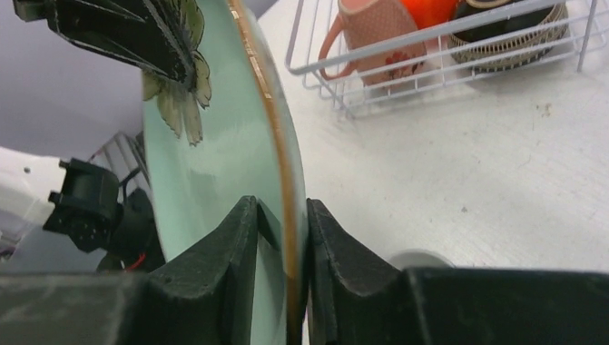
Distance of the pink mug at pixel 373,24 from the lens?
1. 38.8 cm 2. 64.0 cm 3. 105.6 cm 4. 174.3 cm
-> 1
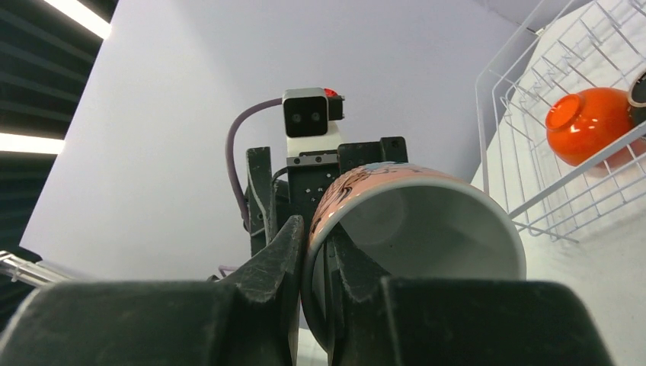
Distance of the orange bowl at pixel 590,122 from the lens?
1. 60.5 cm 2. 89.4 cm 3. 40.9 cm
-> 3
